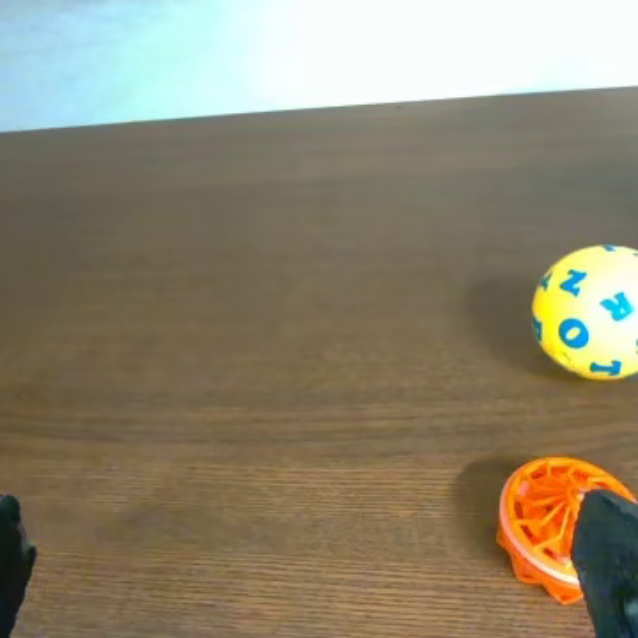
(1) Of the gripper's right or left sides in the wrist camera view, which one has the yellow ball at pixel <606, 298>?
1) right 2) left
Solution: 1
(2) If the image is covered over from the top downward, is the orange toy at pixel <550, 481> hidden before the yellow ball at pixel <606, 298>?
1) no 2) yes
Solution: 1
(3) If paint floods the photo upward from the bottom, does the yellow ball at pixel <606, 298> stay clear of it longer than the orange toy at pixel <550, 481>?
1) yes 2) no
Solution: 1
